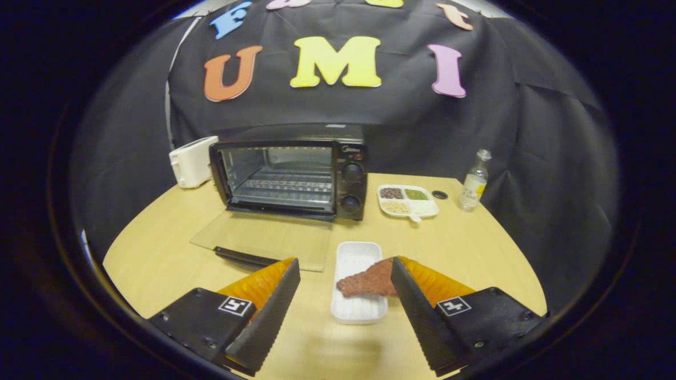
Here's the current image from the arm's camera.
<question>what is distance of the black toaster oven at column 296, row 174 to the camera
Measure in cm.</question>
<answer>53.9</answer>
<question>Checking: how far is the white toaster at column 193, row 161 from the black toaster oven at column 296, row 174 in cm?</question>
<answer>39.1</answer>
<question>I need to know: is the white toaster at column 193, row 161 over 100 cm from the camera? Answer yes or no.</question>
<answer>no</answer>
<question>depth of the small dark cap at column 439, row 196
Measure in cm.</question>
<answer>50.9</answer>
<question>How far is the surface at column 398, row 233 from me, looking through this camera in cm?</question>
<answer>36.9</answer>
